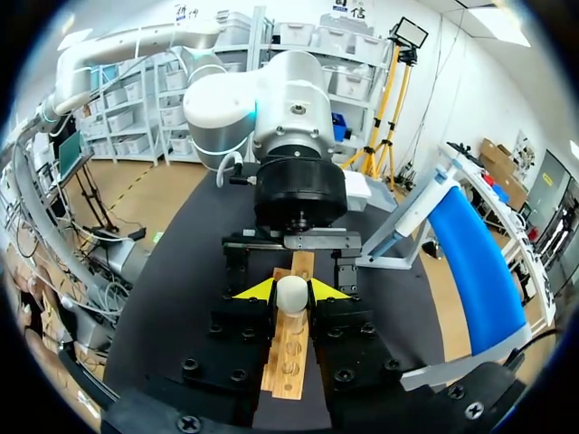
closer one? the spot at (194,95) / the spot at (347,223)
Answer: The spot at (194,95) is the nearer one.
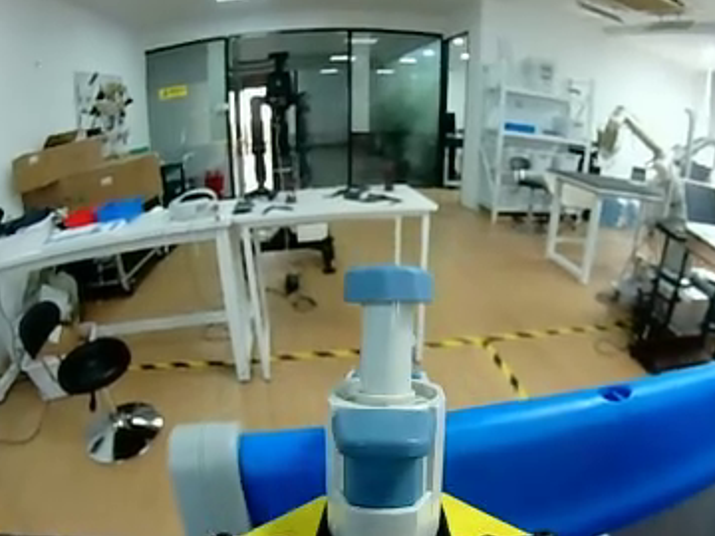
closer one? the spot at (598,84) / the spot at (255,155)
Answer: The spot at (255,155) is the nearer one.
